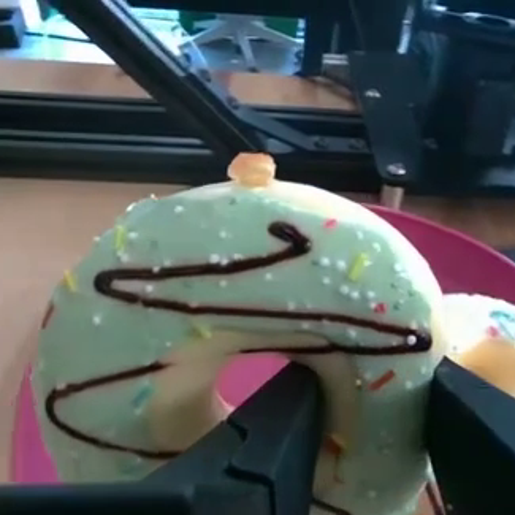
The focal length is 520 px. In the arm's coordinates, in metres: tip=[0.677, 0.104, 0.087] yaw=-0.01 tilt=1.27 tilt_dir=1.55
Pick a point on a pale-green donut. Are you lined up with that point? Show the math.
Pale-green donut: pixel (238, 341)
Where the gripper would land if lowered straight down: (375, 374)
Error right in the image ~ -0.027 m
Error up in the image ~ -0.007 m, after correcting for the viewing angle (in raw pixels, the point is above the landing spot)
Image right, in the arm's axes = (cos(yaw), sin(yaw)) = (cos(-0.01), sin(-0.01)) = (1.000, -0.010)
Image up, in the arm's axes = (-sin(yaw), cos(yaw)) = (0.010, 1.000)
Move = error right * image right + error up * image up = -0.027 * (1.000, -0.010) + (-0.007) * (0.010, 1.000) = (-0.027, -0.007) m
Target = tip + move = (0.677, 0.104) + (-0.027, -0.007) = (0.650, 0.097) m
Length of the move = sqrt((-0.027)**2 + (-0.007)**2) = 0.028 m
Lined up (within 0.02 m)? 0.028 >= 0.02, so no
